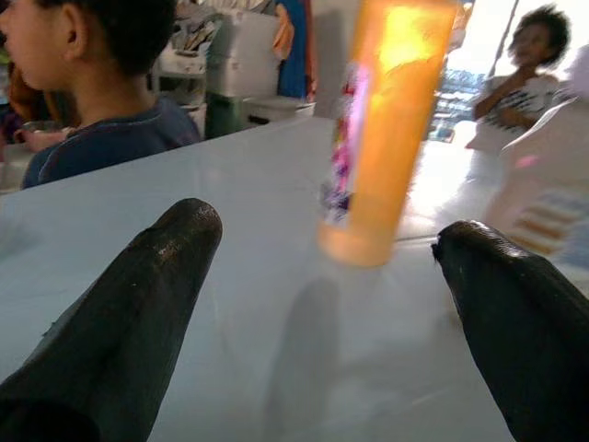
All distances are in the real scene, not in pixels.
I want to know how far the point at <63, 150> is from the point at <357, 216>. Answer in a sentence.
That's roughly 45.1 cm.
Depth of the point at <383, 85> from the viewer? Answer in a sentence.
The depth is 20.1 cm.
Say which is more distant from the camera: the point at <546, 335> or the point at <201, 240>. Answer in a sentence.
The point at <201, 240> is deeper.
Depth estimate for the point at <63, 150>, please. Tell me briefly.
Roughly 50.0 cm.
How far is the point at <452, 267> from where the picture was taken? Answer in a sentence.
It's roughly 9.6 cm from the lens.
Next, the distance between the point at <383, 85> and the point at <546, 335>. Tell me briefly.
Roughly 16.4 cm.
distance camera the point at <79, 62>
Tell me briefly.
51.7 cm or so.
